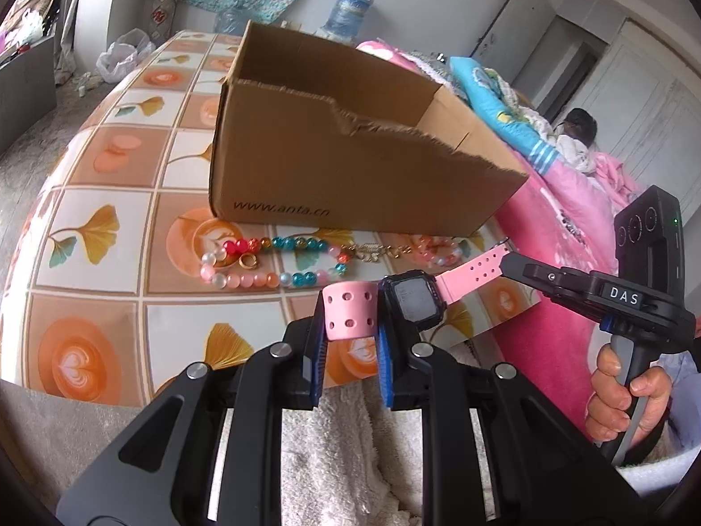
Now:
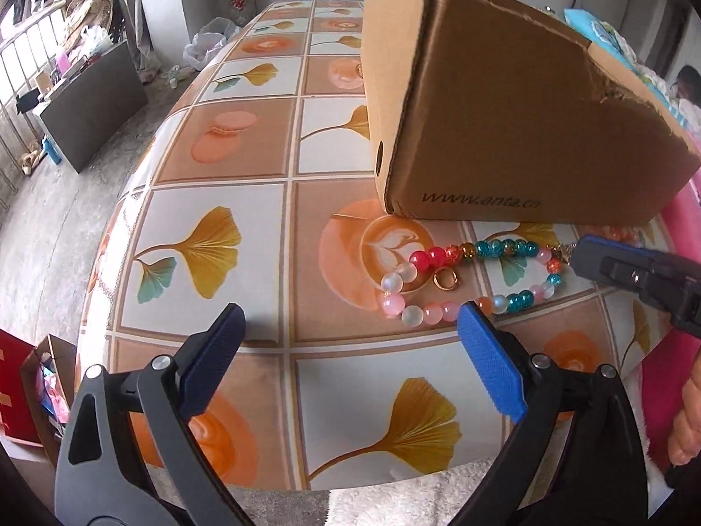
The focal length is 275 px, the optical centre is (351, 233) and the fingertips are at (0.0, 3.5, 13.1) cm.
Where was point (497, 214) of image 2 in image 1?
[295, 220]
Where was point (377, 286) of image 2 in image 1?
[200, 262]
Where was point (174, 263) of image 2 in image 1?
[75, 240]
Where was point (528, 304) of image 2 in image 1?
[312, 283]
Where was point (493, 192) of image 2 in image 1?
[286, 202]
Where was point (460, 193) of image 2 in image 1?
[260, 203]
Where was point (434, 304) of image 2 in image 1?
[235, 274]
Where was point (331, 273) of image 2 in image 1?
[173, 252]
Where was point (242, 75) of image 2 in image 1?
[138, 104]
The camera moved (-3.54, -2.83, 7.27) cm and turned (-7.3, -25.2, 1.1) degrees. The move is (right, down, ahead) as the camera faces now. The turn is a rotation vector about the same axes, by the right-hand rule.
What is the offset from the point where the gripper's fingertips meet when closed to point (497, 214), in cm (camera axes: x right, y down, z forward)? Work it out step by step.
In image 1: (295, 220)
Lens distortion: too large to triangulate
Depth ≈ 14.9 cm
Right of the camera ≈ 8.8 cm
Down from the camera ≈ -1.1 cm
Offset = (right, down, depth) - fingertips = (8.8, -1.1, 14.9) - (0.0, 3.5, 13.1) = (8.8, -4.6, 1.8) cm
Is that point where the fingertips would close? no
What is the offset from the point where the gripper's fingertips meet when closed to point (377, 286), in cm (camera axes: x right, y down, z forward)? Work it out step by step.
In image 1: (200, 262)
Lens distortion: too large to triangulate
Depth ≈ 13.2 cm
Right of the camera = (x - centre x) · depth / focal length = (377 - 351) · 13.2 / 275 = 1.2 cm
Down from the camera = (y - centre y) · depth / focal length = (286 - 233) · 13.2 / 275 = 2.5 cm
Offset = (right, down, depth) - fingertips = (1.2, 2.5, 13.2) - (0.0, 3.5, 13.1) = (1.2, -1.0, 0.1) cm
Is that point where the fingertips would close? yes
